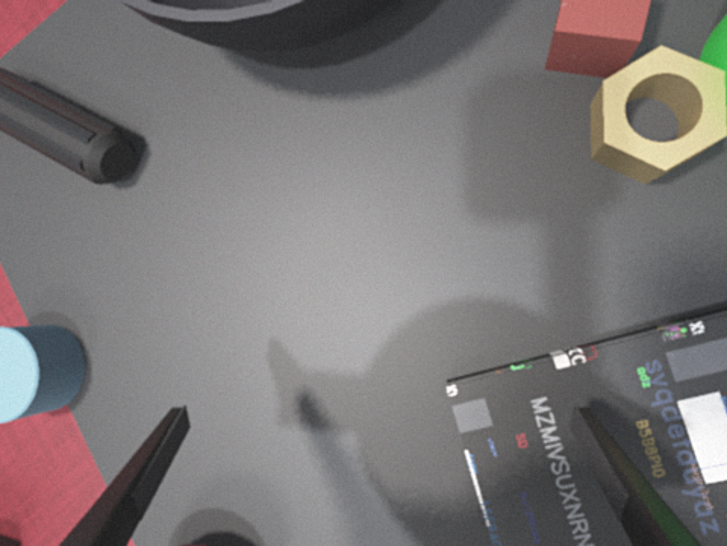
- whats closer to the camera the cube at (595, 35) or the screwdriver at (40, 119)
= cube
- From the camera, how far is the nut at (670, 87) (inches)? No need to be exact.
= 6
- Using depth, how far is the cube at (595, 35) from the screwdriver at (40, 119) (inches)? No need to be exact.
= 8
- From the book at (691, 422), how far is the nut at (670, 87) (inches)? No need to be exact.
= 4
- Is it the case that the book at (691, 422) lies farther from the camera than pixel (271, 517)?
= no
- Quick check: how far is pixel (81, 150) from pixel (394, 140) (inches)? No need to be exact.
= 4
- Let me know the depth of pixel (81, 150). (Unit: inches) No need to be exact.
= 7
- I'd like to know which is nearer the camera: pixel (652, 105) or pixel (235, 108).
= pixel (652, 105)
